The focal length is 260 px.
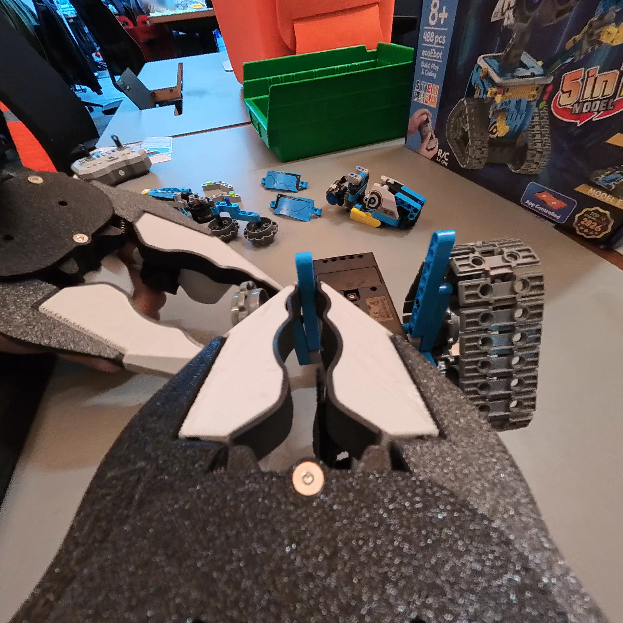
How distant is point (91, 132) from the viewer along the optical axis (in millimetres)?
1031

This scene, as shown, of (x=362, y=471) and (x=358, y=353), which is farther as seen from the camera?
(x=358, y=353)

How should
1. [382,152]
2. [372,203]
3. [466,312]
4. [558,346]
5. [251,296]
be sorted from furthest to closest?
1. [382,152]
2. [372,203]
3. [558,346]
4. [251,296]
5. [466,312]

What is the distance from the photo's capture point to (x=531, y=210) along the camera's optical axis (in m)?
0.302

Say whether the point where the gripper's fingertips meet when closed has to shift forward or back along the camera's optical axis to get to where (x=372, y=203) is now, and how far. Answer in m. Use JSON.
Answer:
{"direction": "forward", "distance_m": 0.137}

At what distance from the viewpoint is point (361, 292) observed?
20.4 centimetres

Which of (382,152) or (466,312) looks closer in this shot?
(466,312)

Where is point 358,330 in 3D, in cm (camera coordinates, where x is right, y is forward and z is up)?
(1.7, 9.7, -0.7)

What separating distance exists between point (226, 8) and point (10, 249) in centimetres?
81.1

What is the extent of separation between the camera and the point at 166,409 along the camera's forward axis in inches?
2.73

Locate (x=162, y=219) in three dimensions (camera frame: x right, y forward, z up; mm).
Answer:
(-91, 159, 56)

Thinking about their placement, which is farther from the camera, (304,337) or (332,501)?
(304,337)

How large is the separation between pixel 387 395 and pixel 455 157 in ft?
1.367

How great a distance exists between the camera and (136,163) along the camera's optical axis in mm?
423

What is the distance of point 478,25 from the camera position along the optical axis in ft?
0.897

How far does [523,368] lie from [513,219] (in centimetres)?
25.5

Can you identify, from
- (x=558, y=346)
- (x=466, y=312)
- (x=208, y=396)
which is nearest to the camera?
(x=208, y=396)

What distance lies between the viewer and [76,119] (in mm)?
969

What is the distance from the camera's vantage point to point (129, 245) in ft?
0.527

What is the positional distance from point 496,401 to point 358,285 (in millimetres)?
117

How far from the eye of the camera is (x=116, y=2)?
2.306m

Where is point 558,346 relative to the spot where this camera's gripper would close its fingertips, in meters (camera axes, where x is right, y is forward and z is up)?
(0.187, 0.045, -0.041)

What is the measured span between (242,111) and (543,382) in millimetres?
782

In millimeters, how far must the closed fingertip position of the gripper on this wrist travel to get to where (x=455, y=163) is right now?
354

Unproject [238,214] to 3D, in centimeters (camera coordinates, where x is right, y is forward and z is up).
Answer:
(-8.1, 29.1, 10.8)

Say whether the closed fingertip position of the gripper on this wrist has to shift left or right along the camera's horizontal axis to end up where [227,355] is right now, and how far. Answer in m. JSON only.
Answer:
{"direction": "left", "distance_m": 0.027}

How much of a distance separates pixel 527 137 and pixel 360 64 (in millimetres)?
425
